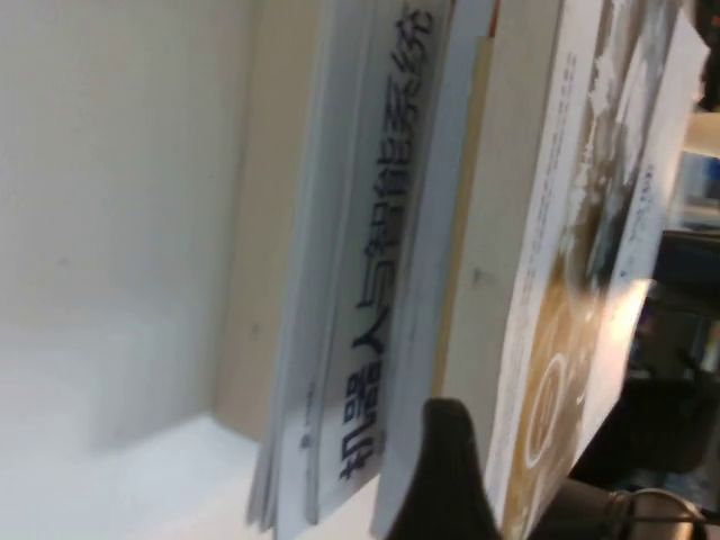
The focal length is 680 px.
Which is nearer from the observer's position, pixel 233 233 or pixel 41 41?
pixel 41 41

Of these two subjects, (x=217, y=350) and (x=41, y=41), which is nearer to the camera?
(x=41, y=41)

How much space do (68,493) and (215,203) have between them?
96mm

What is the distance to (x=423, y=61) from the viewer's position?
22.1cm

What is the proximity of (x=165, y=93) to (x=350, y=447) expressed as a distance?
0.420 ft

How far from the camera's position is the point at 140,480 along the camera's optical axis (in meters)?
0.217

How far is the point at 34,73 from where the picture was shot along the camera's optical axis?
16.6 centimetres

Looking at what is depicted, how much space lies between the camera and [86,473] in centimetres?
19.7

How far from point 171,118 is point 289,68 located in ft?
0.134

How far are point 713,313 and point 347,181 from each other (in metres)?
0.263

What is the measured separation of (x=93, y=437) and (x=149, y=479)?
0.031 m

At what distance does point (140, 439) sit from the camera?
214mm

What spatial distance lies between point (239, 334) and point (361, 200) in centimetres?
6.2

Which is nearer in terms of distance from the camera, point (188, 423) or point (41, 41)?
point (41, 41)

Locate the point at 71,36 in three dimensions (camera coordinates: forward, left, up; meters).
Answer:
(0.172, 0.071, 0.062)

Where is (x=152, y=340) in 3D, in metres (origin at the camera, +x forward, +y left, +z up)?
(0.211, 0.063, -0.017)

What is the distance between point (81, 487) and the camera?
0.645 ft

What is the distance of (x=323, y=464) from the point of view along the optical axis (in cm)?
22.4

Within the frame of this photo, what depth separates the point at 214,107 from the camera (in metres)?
0.215

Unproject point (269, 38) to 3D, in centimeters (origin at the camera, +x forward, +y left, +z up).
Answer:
(22.0, 2.8, 7.9)

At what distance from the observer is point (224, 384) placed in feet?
0.772
